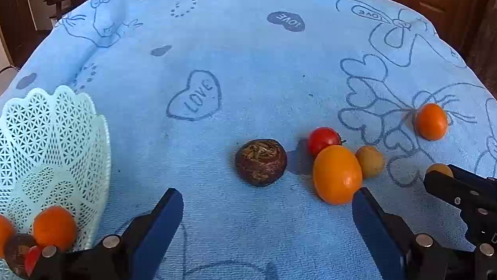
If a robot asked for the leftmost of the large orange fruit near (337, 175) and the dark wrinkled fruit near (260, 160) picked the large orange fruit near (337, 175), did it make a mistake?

yes

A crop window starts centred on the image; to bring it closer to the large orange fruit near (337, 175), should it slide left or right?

right

